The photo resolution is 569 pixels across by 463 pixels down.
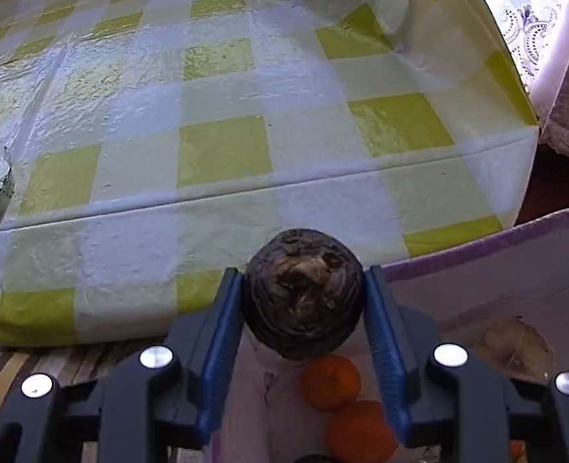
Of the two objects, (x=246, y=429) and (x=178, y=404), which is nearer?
(x=178, y=404)

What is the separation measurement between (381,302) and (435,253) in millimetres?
95

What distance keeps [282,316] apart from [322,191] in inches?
4.70

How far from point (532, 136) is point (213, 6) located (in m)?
0.326

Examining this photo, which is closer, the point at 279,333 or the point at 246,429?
the point at 279,333

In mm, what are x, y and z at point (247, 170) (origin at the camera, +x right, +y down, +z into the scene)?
(-21, -35, 232)

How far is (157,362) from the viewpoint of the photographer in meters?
0.077

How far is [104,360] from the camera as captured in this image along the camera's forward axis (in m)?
0.193

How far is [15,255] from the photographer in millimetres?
207

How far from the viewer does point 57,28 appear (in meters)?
0.390

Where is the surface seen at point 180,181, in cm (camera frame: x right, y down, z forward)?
(-6.0, -2.8, 23.0)

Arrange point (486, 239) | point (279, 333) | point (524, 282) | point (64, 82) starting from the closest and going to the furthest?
point (279, 333) < point (486, 239) < point (524, 282) < point (64, 82)

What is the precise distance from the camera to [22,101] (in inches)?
11.85

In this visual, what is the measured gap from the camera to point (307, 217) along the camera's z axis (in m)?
0.209

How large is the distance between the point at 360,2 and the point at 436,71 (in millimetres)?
98

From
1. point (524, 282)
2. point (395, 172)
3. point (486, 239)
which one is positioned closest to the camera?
point (486, 239)

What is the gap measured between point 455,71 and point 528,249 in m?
0.137

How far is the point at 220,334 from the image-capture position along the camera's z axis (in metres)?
0.091

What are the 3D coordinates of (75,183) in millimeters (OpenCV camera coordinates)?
(-134, -27, 237)

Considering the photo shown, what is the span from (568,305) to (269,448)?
0.822 ft

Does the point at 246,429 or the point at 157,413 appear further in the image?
the point at 246,429

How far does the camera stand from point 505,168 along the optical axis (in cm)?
21.4

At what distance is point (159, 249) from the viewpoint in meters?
0.205
